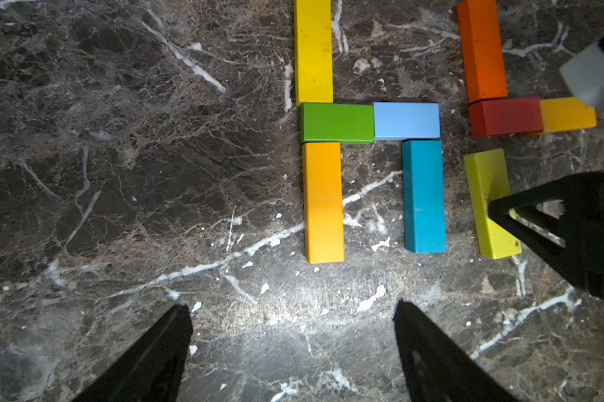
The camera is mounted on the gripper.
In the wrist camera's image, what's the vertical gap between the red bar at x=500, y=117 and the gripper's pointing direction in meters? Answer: 0.027 metres up
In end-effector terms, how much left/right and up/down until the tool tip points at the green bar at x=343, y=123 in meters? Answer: 0.045 metres right, then 0.028 metres up
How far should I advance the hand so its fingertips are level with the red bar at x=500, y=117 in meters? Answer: Roughly 0.161 metres
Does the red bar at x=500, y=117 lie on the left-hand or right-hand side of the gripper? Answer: Right
